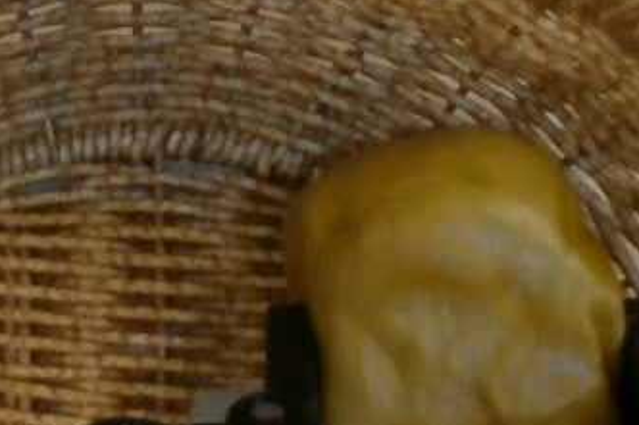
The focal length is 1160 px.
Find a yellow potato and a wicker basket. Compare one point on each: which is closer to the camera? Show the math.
Yellow potato: at (462, 324), depth ≈ 16.2 cm
Wicker basket: at (10, 83), depth ≈ 22.3 cm
Depths: 16.2 < 22.3
Closer: yellow potato
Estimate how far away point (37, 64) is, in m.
0.22
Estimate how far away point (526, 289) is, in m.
0.16
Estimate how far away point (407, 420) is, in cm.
16.0
